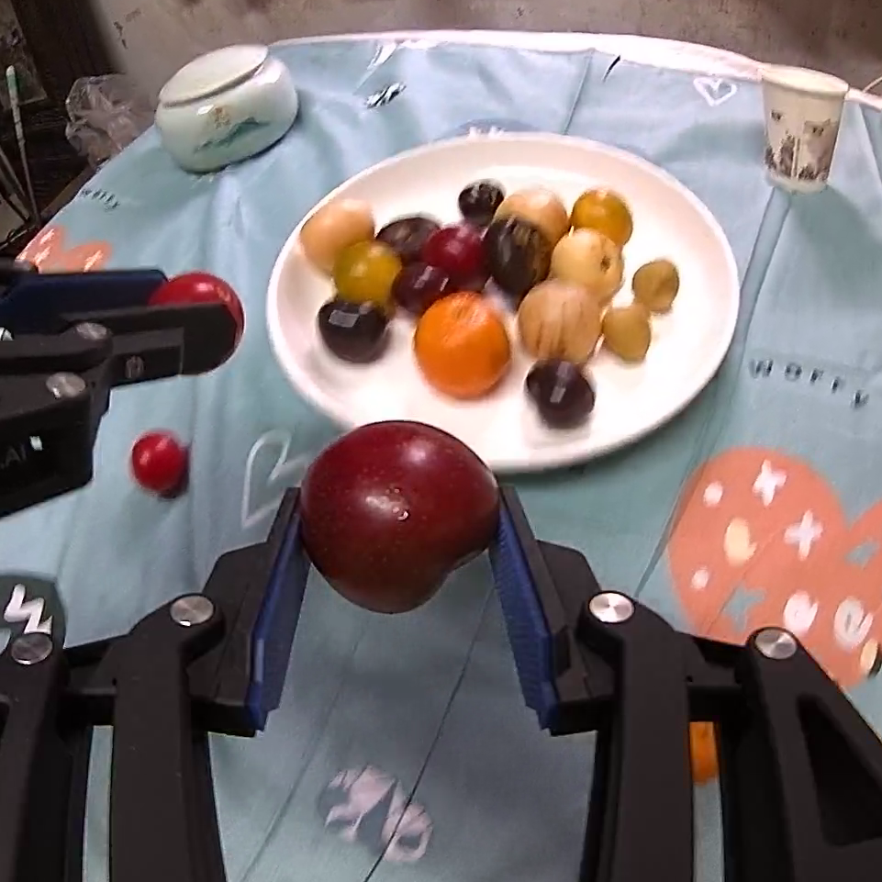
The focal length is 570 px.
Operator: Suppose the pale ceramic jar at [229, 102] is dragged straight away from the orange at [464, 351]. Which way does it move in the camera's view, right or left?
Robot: Left
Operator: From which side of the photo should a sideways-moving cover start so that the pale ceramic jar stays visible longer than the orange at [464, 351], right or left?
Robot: Right
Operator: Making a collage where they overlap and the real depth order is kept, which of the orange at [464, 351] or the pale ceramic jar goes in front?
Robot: The orange
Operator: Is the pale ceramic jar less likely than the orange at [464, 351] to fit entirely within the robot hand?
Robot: Yes
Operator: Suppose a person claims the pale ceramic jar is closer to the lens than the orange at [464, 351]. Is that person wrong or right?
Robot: Wrong
